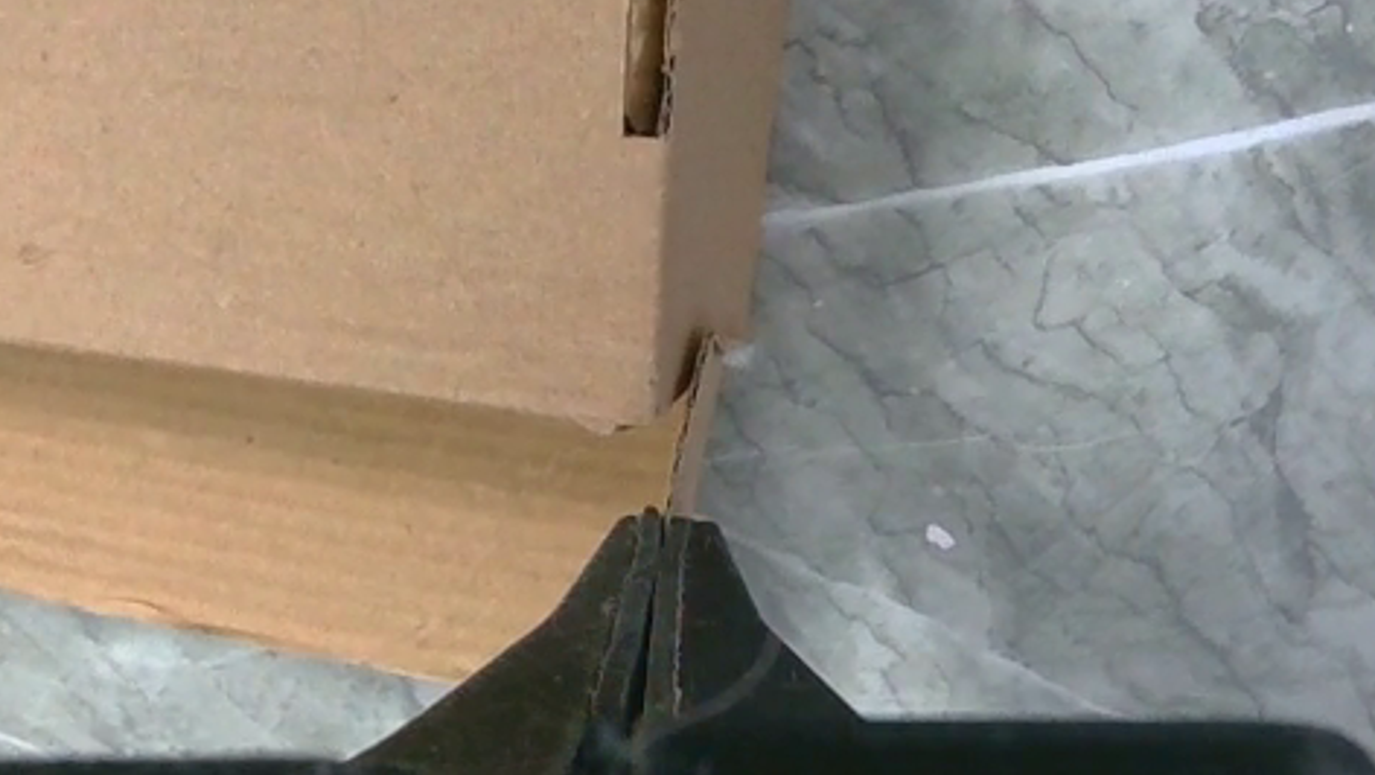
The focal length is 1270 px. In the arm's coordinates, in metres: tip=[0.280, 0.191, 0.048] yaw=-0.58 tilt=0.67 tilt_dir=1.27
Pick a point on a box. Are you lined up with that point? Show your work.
Box: at (117, 185)
Spot straight below the gripper: (737, 459)
Gap right in the image ≈ -0.059 m
Gap up in the image ≈ 0.043 m
Image right, in the arm's axes = (cos(yaw), sin(yaw)) = (cos(-0.58), sin(-0.58)) = (0.836, -0.548)
Image up, in the arm's axes = (-sin(yaw), cos(yaw)) = (0.548, 0.836)
Move = gap right × image right + gap up × image up = -0.059 × (0.836, -0.548) + 0.043 × (0.548, 0.836) = (-0.026, 0.068) m
Goal = tip + move = (0.280, 0.191) + (-0.026, 0.068) = (0.254, 0.259) m
Length of the move = √((-0.026)² + 0.068²) = 0.073 m
Lined up (within 0.02 m)? 0.073 ≥ 0.02, so no
